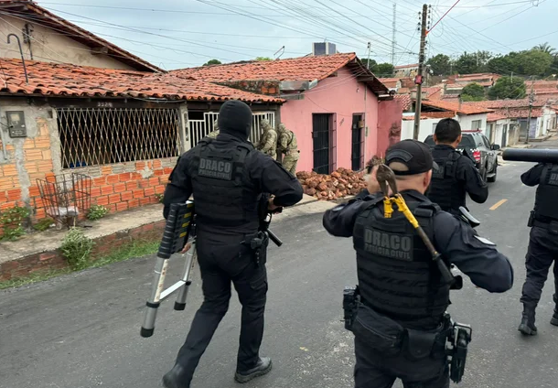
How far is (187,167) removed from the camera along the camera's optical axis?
2464mm

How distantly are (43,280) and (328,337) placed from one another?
329 centimetres

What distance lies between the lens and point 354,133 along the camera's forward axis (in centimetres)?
1346

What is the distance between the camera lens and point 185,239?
2.47 meters

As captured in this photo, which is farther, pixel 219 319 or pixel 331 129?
pixel 331 129

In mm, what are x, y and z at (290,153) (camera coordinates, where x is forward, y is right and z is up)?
(9305, 270, 964)

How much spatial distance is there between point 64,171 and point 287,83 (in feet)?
19.4

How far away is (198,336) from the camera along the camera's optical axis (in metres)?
2.37

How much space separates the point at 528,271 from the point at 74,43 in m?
9.58

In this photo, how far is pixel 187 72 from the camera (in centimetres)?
1414

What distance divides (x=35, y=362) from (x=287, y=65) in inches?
454

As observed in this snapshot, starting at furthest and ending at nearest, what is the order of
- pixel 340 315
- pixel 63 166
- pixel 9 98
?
pixel 63 166
pixel 9 98
pixel 340 315

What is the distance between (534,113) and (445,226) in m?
44.1

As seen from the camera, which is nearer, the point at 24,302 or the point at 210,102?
the point at 24,302

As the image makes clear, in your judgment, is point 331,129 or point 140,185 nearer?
point 140,185

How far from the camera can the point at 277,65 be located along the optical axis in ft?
42.8

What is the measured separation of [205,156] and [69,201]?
4263 millimetres

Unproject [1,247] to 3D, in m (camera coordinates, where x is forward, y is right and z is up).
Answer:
(4.77, -3.37, -0.65)

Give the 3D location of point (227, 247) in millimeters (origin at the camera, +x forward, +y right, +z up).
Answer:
(2355, -310, -321)

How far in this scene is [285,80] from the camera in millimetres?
10308

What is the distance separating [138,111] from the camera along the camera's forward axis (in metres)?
6.91

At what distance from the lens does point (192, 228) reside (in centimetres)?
255

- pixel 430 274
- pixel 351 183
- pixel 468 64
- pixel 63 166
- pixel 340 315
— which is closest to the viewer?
pixel 430 274
